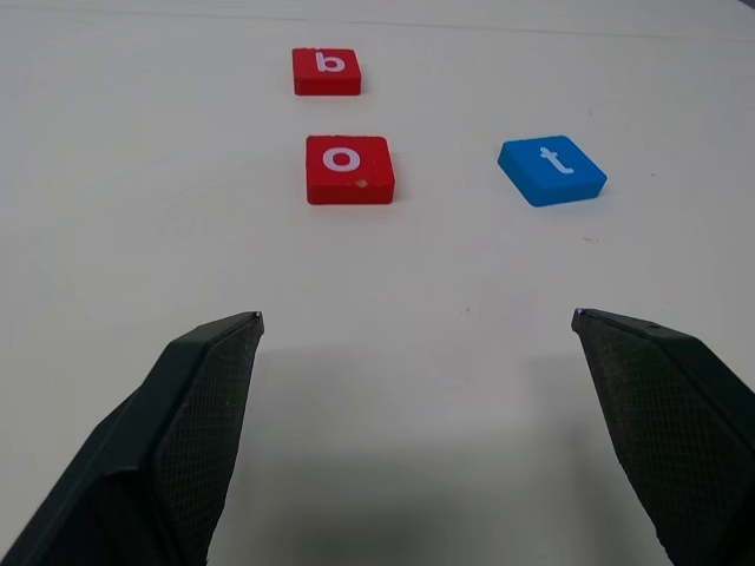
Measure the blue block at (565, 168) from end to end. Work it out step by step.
True size ≈ 3.5 cm
Edge pixels: (509, 175), (596, 165)
Size in the image = sqrt((596 - 509)^2 + (175 - 165)^2) = 88 px
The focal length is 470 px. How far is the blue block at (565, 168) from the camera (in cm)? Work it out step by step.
Depth = focal length * true size / size in the image = 470 * 3.5 / 88 = 18.7 cm
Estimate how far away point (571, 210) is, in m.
0.19
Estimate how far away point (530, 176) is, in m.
0.18
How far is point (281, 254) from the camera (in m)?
0.16
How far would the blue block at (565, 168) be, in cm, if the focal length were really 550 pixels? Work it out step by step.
Depth = focal length * true size / size in the image = 550 * 3.5 / 88 = 21.9 cm
